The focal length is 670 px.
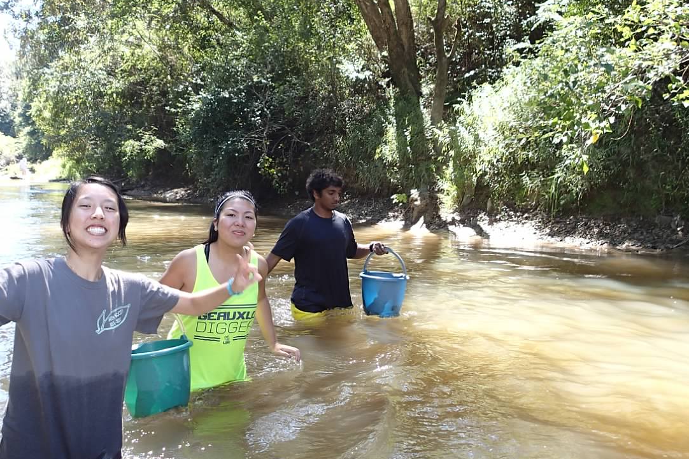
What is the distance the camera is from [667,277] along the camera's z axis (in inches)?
335

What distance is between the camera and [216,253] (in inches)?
154

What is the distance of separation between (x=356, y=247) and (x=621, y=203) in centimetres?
752

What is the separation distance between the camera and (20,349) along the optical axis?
2.58 meters

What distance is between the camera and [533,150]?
12.6 meters

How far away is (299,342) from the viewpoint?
5.67 m

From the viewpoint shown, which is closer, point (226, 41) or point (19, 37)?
point (226, 41)

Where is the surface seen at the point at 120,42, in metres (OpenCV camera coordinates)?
(-7.96, -6.65, 23.89)

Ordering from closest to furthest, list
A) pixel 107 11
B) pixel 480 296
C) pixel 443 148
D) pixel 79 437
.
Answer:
pixel 79 437
pixel 480 296
pixel 443 148
pixel 107 11

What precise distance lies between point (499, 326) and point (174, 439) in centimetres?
345

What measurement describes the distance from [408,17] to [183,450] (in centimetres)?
1372

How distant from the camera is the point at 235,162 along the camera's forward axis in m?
19.8

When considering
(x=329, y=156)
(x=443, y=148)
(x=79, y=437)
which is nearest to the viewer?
(x=79, y=437)

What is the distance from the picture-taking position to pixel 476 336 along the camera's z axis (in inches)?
230

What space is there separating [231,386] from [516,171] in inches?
386

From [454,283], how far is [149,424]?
5.04 m

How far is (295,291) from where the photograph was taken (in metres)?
6.07

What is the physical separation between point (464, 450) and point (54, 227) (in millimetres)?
13637

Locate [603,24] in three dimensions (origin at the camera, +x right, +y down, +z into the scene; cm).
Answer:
(429, -339, 1113)

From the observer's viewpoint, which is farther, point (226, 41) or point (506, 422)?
point (226, 41)

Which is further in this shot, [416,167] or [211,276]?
[416,167]

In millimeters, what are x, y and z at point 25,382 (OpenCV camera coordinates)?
(-1234, 591, 2574)

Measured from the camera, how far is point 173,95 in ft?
76.5
